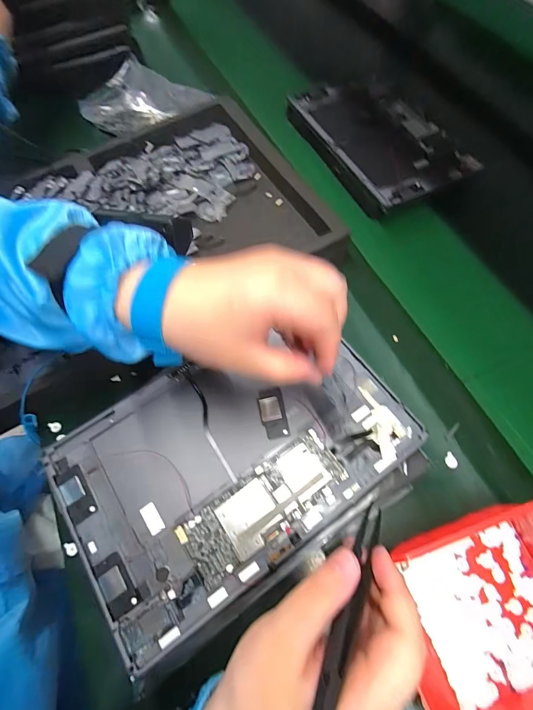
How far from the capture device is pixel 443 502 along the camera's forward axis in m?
0.298

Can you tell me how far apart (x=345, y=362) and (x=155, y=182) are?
1.064ft

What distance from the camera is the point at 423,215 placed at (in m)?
0.422

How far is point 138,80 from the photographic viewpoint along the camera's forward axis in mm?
559

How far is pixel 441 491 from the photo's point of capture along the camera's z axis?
30.1 cm

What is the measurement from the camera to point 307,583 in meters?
0.172

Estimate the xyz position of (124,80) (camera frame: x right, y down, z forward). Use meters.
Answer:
(-0.229, -0.443, 0.557)

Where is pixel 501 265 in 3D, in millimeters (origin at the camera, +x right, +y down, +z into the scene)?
(414, -158, 609)

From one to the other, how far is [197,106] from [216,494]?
0.508 meters

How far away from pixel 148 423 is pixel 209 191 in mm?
293

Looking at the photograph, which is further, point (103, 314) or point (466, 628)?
point (466, 628)

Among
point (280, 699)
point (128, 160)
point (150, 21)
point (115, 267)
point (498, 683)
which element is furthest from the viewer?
point (150, 21)

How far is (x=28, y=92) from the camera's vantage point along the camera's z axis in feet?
1.795

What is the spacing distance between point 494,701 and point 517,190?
0.612 meters

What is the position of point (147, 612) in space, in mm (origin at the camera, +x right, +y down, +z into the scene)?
(-78, 169, 227)

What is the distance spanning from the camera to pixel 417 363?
34.7 centimetres

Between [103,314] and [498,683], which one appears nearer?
[103,314]

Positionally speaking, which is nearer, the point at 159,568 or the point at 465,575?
the point at 159,568

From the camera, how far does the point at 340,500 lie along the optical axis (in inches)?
9.92

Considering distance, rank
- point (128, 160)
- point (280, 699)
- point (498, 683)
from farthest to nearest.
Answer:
point (128, 160)
point (498, 683)
point (280, 699)

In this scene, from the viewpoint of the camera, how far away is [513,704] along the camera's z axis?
0.774 feet

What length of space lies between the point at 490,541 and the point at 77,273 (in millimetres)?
354

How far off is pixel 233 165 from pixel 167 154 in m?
0.086
